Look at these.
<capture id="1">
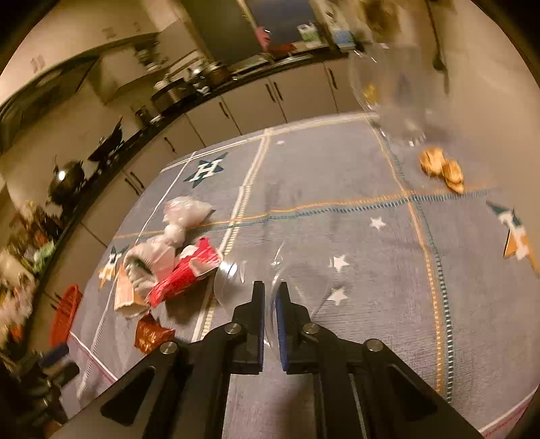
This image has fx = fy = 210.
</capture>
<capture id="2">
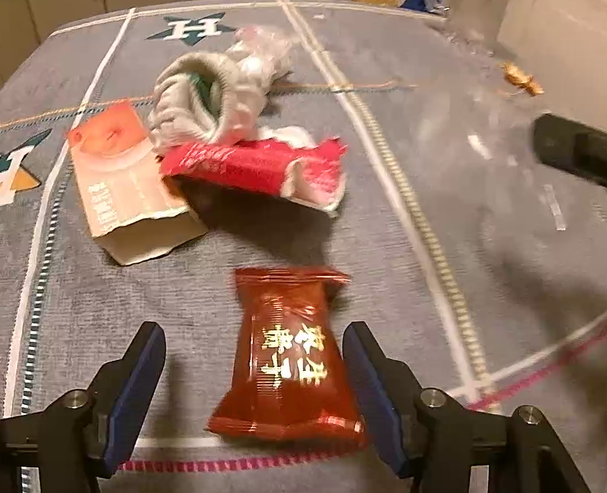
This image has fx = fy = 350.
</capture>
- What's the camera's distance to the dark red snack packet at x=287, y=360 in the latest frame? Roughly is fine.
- about 11 centimeters
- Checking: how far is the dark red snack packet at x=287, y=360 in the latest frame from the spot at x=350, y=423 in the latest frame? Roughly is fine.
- about 3 centimeters
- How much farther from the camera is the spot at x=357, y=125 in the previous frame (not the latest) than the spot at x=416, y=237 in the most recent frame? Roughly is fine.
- 14 centimeters
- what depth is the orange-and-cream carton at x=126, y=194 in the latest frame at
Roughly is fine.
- about 15 centimeters
